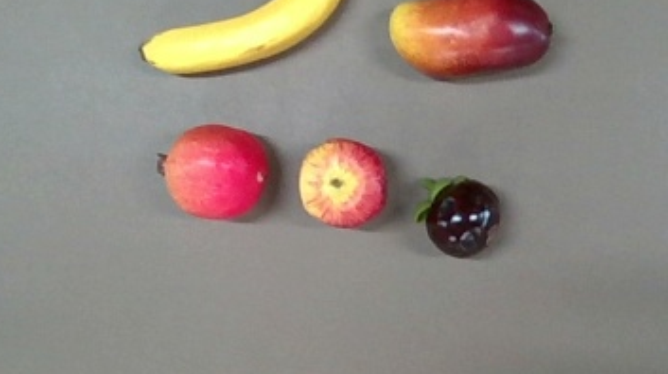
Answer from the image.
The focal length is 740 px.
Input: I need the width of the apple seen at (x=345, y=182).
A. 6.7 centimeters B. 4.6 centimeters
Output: A
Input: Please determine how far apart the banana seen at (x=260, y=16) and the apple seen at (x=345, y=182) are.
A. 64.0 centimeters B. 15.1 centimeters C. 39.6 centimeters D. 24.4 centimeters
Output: B
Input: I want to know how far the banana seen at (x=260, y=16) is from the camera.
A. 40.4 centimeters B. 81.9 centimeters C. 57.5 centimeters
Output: C
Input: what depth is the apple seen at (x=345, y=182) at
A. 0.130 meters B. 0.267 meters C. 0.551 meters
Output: C
